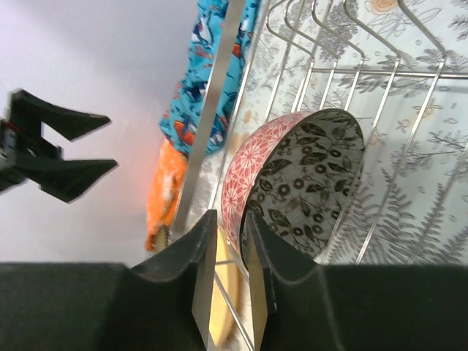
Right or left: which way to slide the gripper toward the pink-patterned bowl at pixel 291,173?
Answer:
I'd say right.
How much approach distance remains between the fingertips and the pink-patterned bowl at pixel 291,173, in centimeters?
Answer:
That'd be 6.1cm.
